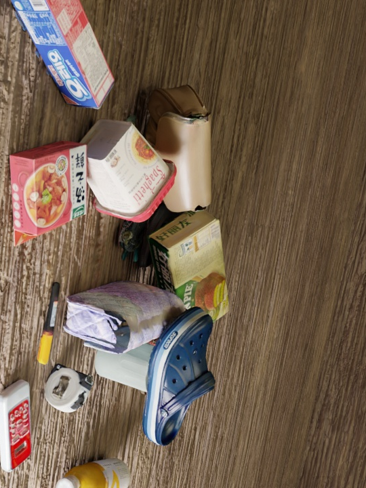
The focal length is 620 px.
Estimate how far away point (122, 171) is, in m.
0.859
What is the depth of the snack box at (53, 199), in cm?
83.9
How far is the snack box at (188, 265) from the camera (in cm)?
111.6
